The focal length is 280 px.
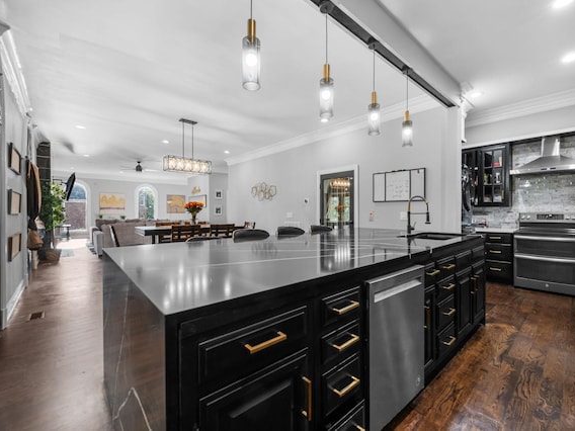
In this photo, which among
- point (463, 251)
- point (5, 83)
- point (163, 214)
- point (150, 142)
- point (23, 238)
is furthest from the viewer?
point (163, 214)

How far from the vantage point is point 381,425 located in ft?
4.48

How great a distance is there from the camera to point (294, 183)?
615 centimetres

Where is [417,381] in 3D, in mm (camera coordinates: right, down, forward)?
(747, 956, 1600)

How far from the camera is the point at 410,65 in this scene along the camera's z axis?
266 cm

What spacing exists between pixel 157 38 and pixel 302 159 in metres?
3.72

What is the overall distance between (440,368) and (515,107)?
428 cm

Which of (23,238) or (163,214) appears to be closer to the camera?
(23,238)

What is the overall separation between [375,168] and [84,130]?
5.54 m

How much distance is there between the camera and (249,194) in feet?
24.3

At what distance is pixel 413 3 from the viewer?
2196 mm

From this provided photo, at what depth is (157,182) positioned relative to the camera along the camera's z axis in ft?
40.9

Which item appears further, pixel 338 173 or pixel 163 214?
pixel 163 214

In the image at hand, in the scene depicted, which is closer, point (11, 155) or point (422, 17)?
point (422, 17)

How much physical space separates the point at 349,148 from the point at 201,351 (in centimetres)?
479

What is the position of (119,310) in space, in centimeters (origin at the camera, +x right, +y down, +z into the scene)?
(-71, 40, 119)

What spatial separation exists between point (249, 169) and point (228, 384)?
687cm

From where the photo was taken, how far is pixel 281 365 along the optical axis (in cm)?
90

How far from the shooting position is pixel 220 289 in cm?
86

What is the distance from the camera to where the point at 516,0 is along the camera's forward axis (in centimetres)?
215

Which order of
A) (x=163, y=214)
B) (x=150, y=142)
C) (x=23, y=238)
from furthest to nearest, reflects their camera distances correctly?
(x=163, y=214) > (x=150, y=142) > (x=23, y=238)

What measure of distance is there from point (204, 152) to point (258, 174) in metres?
1.57

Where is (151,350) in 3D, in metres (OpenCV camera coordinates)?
(-0.37, 0.37, 0.77)
